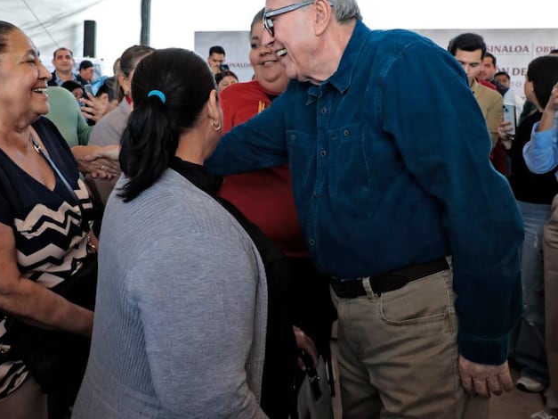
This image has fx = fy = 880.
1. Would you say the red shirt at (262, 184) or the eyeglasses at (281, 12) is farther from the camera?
The red shirt
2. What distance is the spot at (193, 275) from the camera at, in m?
1.5 meters
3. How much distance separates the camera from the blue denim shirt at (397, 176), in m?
1.8 meters
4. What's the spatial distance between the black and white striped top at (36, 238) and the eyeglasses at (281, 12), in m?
0.7 meters
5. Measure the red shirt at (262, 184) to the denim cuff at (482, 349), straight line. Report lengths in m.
0.8 meters
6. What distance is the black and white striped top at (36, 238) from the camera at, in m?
1.9 meters
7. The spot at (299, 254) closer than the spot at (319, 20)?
No
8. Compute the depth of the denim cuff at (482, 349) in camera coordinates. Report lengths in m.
1.7 meters
